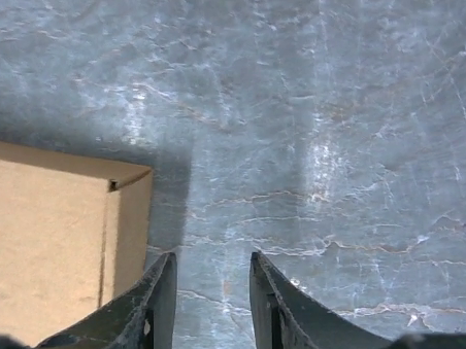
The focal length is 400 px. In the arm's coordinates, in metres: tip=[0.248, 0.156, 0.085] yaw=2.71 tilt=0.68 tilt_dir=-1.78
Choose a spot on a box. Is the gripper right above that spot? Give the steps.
Box: pixel (14, 239)
Where the gripper would land: (234, 219)
Gap right in the picture ≈ -0.093 m
Gap up in the picture ≈ 0.000 m
Picture right, in the arm's axes = (cos(yaw), sin(yaw)) = (cos(2.71), sin(2.71)) = (-0.908, 0.418)
Picture up, in the arm's axes = (-sin(yaw), cos(yaw)) = (-0.418, -0.908)
Move = gap right * picture right + gap up * picture up = -0.093 * (-0.908, 0.418) + 0.000 * (-0.418, -0.908) = (0.084, -0.039) m
Goal = tip + move = (0.248, 0.156) + (0.084, -0.039) = (0.332, 0.117) m
Distance to move = sqrt(0.084^2 + (-0.039)^2) = 0.093 m
Lined up (within 0.02 m)? 0.093 >= 0.02, so no
